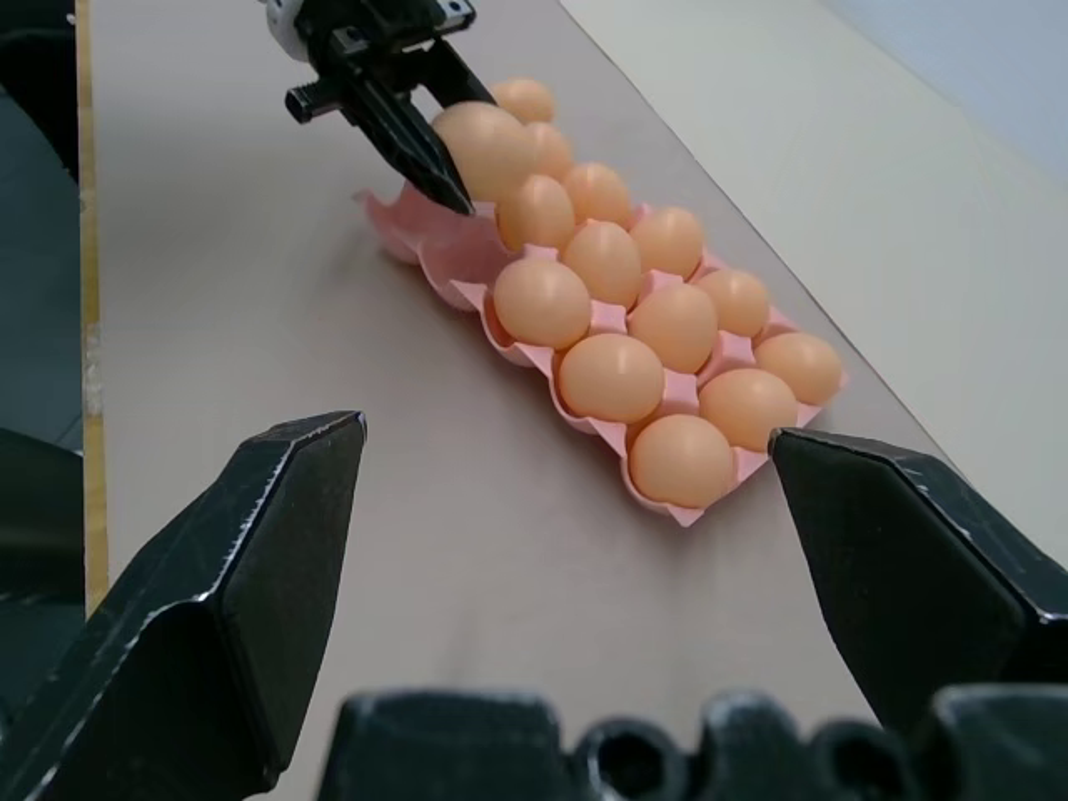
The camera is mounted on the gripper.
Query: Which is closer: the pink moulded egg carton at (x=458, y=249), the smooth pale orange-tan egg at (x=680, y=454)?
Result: The smooth pale orange-tan egg.
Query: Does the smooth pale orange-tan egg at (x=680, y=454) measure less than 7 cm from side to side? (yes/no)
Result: Yes.
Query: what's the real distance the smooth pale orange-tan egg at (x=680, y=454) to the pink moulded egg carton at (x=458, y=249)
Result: Approximately 153 mm.
